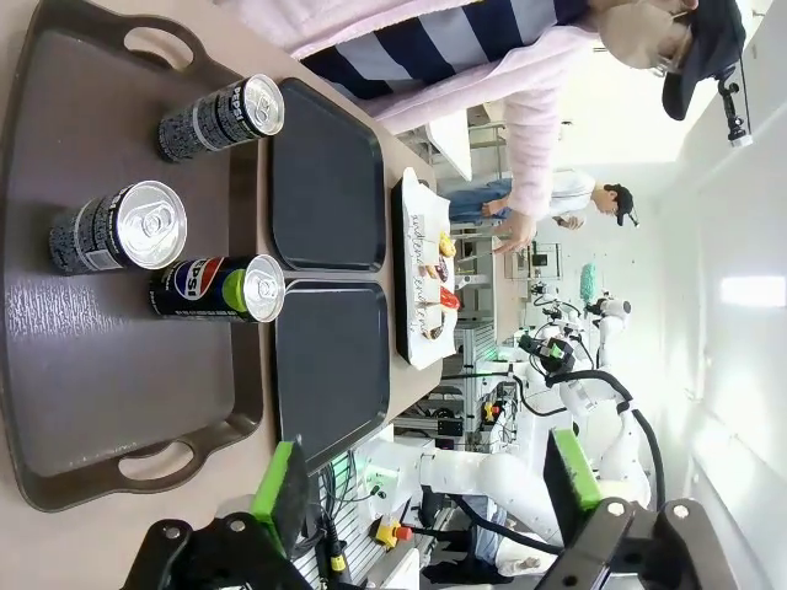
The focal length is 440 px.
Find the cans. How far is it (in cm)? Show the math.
Location: (219, 287)
Endpoints: (217, 258), (217, 316)
Span in the image = 316 − 258 = 58 px
True span ≈ 4.4 cm
Depth = focal length × true span / span in the image = 440 × 4.4 / 58 = 33.4 cm
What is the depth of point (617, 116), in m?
3.438
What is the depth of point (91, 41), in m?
0.249
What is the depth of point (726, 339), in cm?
295.2
